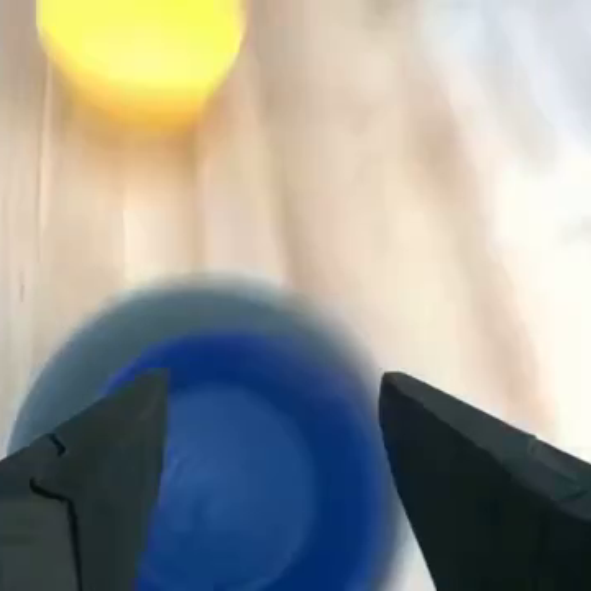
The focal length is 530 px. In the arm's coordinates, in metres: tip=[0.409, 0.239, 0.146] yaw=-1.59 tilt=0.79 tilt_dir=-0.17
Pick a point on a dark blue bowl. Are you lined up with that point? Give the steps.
Dark blue bowl: at (270, 519)
Spot straight below the gripper: (211, 467)
Gap right in the picture ≈ 0.025 m
Gap up in the picture ≈ -0.022 m
Picture right, in the arm's axes = (cos(yaw), sin(yaw)) = (cos(-1.59), sin(-1.59)) = (-0.019, -1.000)
Picture up, in the arm's axes = (-sin(yaw), cos(yaw)) = (1.000, -0.019)
Move = gap right * picture right + gap up * picture up = 0.025 * (-0.019, -1.000) + (-0.022) * (1.000, -0.019) = (-0.022, -0.025) m
Goal = tip + move = (0.409, 0.239) + (-0.022, -0.025) = (0.387, 0.214) m
Distance to move = sqrt((-0.022)^2 + (-0.025)^2) = 0.033 m
Lined up (within 0.02 m)? 0.033 >= 0.02, so no
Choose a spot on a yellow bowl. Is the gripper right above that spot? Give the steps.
Yellow bowl: at (143, 51)
Spot straight below the gripper: (211, 467)
Gap right in the picture ≈ -0.049 m
Gap up in the picture ≈ 0.240 m
Picture right, in the arm's axes = (cos(yaw), sin(yaw)) = (cos(-1.59), sin(-1.59)) = (-0.019, -1.000)
Picture up, in the arm's axes = (-sin(yaw), cos(yaw)) = (1.000, -0.019)
Move = gap right * picture right + gap up * picture up = -0.049 * (-0.019, -1.000) + 0.240 * (1.000, -0.019) = (0.241, 0.044) m
Goal = tip + move = (0.409, 0.239) + (0.241, 0.044) = (0.650, 0.283) m
Distance to move = sqrt(0.241^2 + 0.044^2) = 0.245 m
Lined up (within 0.02 m)? 0.245 >= 0.02, so no
